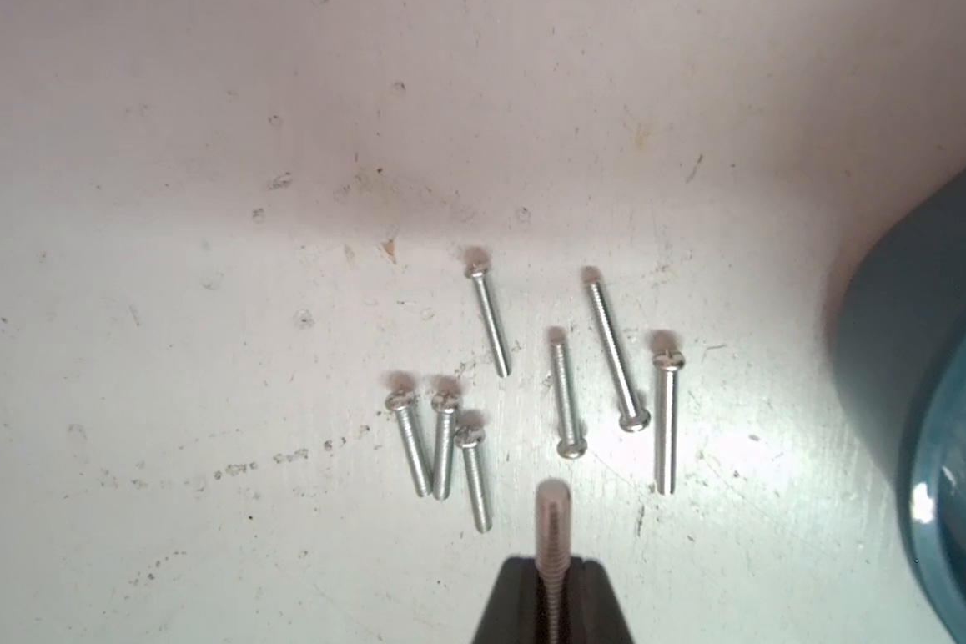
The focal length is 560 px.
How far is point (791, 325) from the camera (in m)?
0.159
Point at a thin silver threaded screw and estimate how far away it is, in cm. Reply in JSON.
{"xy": [399, 403], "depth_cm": 16.6}
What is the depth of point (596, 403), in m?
0.170
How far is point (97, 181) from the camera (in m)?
0.165
